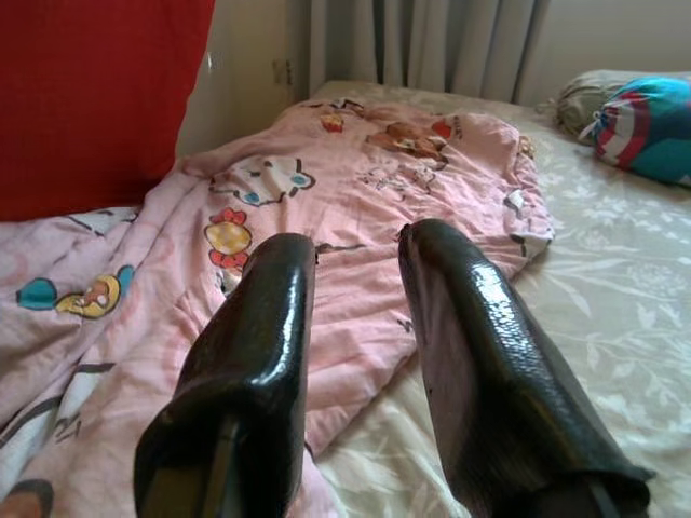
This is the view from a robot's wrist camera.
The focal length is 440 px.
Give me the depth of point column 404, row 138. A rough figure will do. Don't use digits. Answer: thirty-nine inches
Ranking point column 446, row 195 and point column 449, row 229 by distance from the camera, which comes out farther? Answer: point column 446, row 195
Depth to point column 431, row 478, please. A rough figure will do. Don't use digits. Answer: fifteen inches
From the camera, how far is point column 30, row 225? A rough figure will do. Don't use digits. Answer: twenty inches
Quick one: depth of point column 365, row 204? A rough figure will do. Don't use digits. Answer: thirty inches
